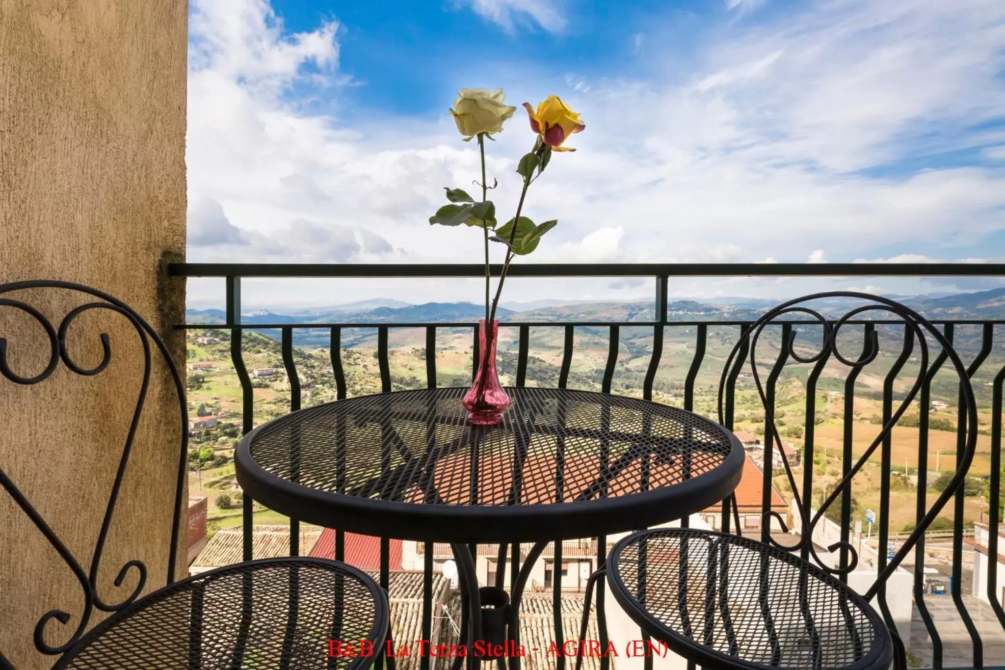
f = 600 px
[INFO] the pink glass vase at pixel x=487, y=383 length estimate: 0.144 meters.
[INFO] the round mesh tabletop at pixel x=489, y=464 length: 0.567 meters.
[INFO] the scrollwork chair back at pixel x=851, y=363 width across: 0.373 meters.
